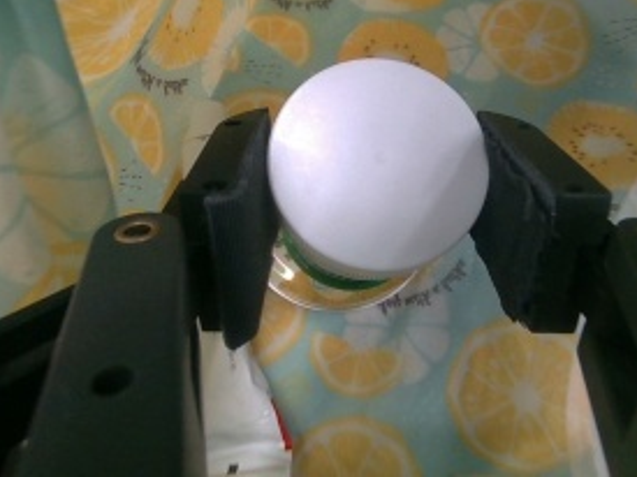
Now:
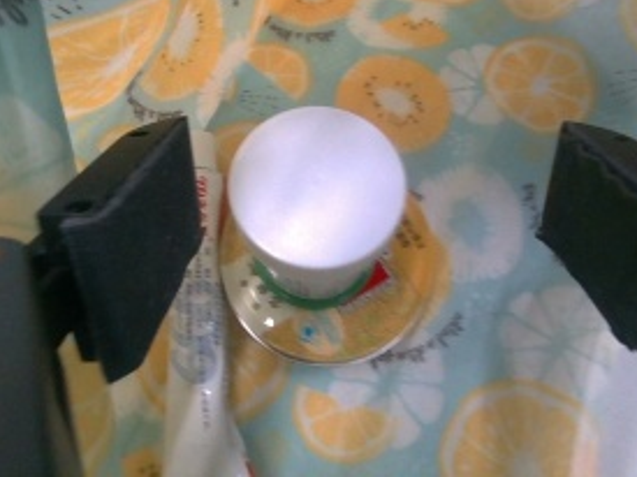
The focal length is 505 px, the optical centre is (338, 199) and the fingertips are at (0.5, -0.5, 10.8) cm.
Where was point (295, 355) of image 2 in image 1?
[310, 302]
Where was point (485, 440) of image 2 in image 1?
[488, 373]
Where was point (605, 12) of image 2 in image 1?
out of view
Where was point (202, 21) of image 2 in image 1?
out of view
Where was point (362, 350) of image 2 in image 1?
[373, 296]
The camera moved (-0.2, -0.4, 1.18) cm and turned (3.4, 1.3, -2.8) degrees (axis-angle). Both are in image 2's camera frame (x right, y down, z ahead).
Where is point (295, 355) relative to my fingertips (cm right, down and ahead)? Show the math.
In image 1: (310, 302)
Lens distortion: small
Without the rotation = (310, 302) rotated by (-3.4, -1.3, 2.8) degrees = (292, 332)
Shift in y = 332 - 355 = -23 px
Pixels from centre = 332 - 199 = 133 px
Depth = (focal length × move down - pixels from centre × move ahead) / shift = (505 × (-0.4) - 133 × 1.18) / (-23) = (-202 - 156.94) / (-23) = -358.94 / (-23) = 15.6 cm
Right of the camera = (x - centre x) × depth / focal length = (295 - 338) × 15.6 / 505 = -1.3 cm
Down from the camera = (y - centre y) × depth / focal length = (355 - 199) × 15.6 / 505 = 4.8 cm
Offset = (right, down, depth) - fingertips = (-1.3, 4.8, 15.6) - (0.5, -0.5, 10.8) = (-1.8, 5.3, 4.8) cm
Between the fingers? no
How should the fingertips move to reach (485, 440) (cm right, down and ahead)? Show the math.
In image 1: (488, 373)
Lens distortion: small
Without the rotation = (488, 373) rotated by (-3.4, -1.3, 2.8) degrees = (469, 413)
Shift in y = 413 - 440 = -27 px
Pixels from centre = 413 - 199 = 214 px
Depth = (focal length × move down - pixels from centre × move ahead) / shift = (505 × (-0.4) - 214 × 1.18) / (-27) = (-202 - 252.52) / (-27) = -454.52 / (-27) = 16.8 cm
Right of the camera ≈ 5.0 cm
Down from the camera ≈ 8.2 cm
Offset = (right, down, depth) - fingertips = (5.0, 8.2, 16.8) - (0.5, -0.5, 10.8) = (4.5, 8.7, 6.0) cm
Between the fingers? no
